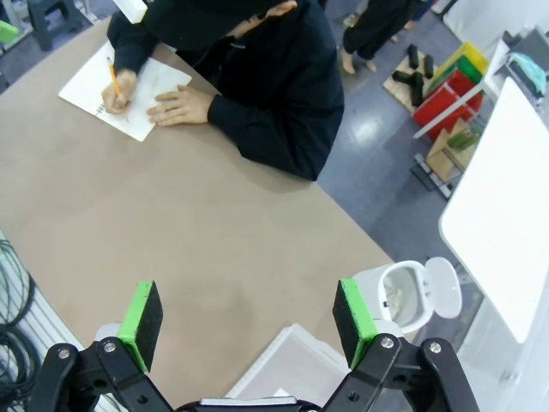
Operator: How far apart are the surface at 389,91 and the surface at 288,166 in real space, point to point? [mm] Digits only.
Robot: 1852
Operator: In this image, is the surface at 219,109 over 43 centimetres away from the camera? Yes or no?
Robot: Yes
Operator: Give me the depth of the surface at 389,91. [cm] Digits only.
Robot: 210.3
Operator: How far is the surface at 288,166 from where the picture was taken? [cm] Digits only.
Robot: 65.4
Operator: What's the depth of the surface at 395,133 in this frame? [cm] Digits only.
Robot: 200.5
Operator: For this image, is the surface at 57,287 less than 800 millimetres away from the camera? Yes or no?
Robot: Yes
